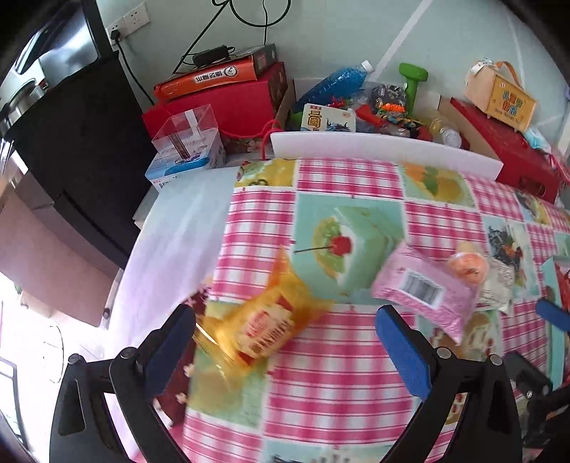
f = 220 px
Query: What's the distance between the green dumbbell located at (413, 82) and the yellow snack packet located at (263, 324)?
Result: approx 578 mm
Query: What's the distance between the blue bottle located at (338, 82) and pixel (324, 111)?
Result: approx 116 mm
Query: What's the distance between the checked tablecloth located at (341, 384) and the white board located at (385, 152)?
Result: approx 288 mm
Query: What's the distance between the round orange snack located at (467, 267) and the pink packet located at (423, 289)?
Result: approx 65 mm
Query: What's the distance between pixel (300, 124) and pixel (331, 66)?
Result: approx 230 mm
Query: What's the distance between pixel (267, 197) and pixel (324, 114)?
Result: approx 241 mm
